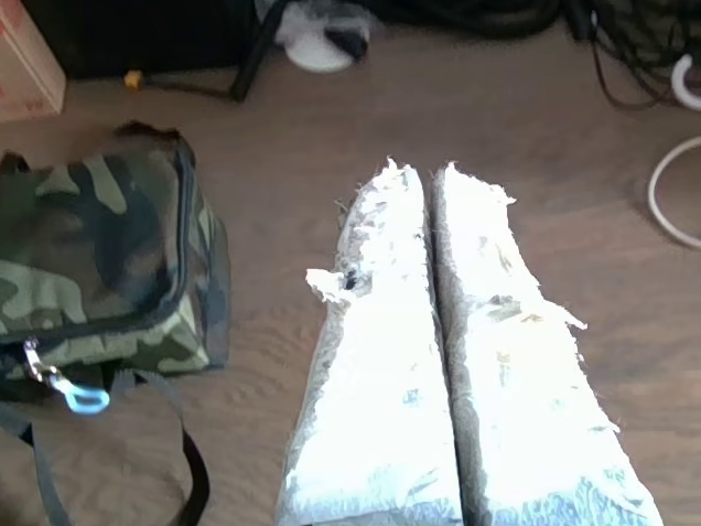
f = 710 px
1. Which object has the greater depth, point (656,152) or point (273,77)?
point (273,77)
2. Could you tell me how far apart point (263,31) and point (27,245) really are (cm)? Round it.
approx. 47 cm
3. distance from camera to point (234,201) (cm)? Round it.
approx. 91 cm
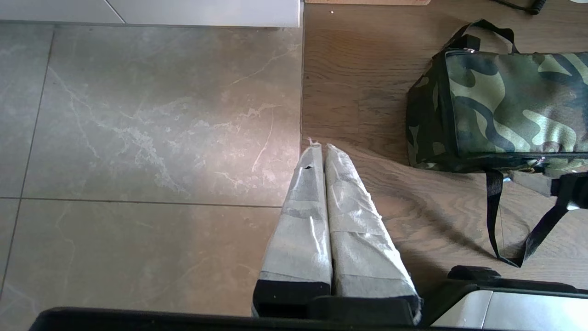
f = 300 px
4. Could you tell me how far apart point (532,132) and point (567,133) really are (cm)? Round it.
approx. 6 cm
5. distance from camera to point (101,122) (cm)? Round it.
approx. 69 cm
